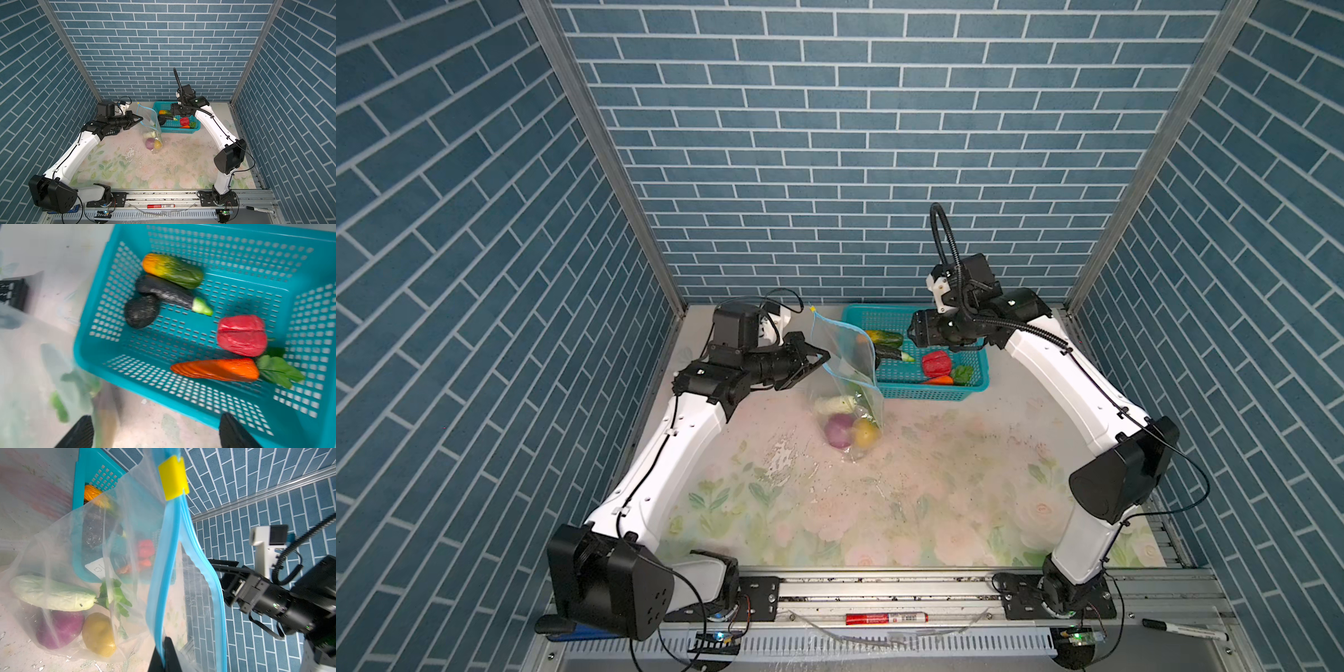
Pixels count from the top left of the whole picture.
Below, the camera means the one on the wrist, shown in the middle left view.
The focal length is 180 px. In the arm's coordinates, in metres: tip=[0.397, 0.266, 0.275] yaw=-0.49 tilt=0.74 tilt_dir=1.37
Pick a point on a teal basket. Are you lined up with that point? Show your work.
Teal basket: at (197, 411)
Spot straight below the gripper: (184, 386)
Error right in the picture ≈ 0.020 m
Error up in the picture ≈ -0.025 m
Picture right, in the arm's axes = (cos(yaw), sin(yaw)) = (cos(-0.49), sin(-0.49)) = (0.882, -0.471)
Picture up, in the arm's axes = (-sin(yaw), cos(yaw)) = (0.471, 0.882)
Move = error right × picture right + error up × picture up = 0.020 × (0.882, -0.471) + (-0.025) × (0.471, 0.882) = (0.006, -0.031) m
Target = tip + move = (0.397, 0.266) + (0.006, -0.031) = (0.403, 0.235) m
Distance to move = √(0.006² + (-0.031)²) = 0.032 m
Lined up (within 0.02 m)? 0.032 ≥ 0.02, so no
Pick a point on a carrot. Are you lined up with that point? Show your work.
Carrot: at (217, 370)
Spot straight below the gripper: (184, 386)
Error right in the picture ≈ 0.053 m
Error up in the picture ≈ 0.022 m
Picture right, in the arm's axes = (cos(yaw), sin(yaw)) = (cos(-0.49), sin(-0.49)) = (0.882, -0.471)
Picture up, in the arm's axes = (-sin(yaw), cos(yaw)) = (0.471, 0.882)
Move = error right × picture right + error up × picture up = 0.053 × (0.882, -0.471) + 0.022 × (0.471, 0.882) = (0.057, -0.006) m
Target = tip + move = (0.397, 0.266) + (0.057, -0.006) = (0.454, 0.260) m
Distance to move = √(0.057² + (-0.006)²) = 0.057 m
Lined up (within 0.02 m)? 0.057 ≥ 0.02, so no
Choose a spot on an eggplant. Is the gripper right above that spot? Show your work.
Eggplant: at (170, 293)
Spot straight below the gripper: (184, 386)
Error right in the picture ≈ -0.020 m
Error up in the picture ≈ 0.152 m
Picture right, in the arm's axes = (cos(yaw), sin(yaw)) = (cos(-0.49), sin(-0.49)) = (0.882, -0.471)
Picture up, in the arm's axes = (-sin(yaw), cos(yaw)) = (0.471, 0.882)
Move = error right × picture right + error up × picture up = -0.020 × (0.882, -0.471) + 0.152 × (0.471, 0.882) = (0.054, 0.143) m
Target = tip + move = (0.397, 0.266) + (0.054, 0.143) = (0.451, 0.409) m
Distance to move = √(0.054² + 0.143²) = 0.153 m
Lined up (within 0.02 m)? 0.153 ≥ 0.02, so no
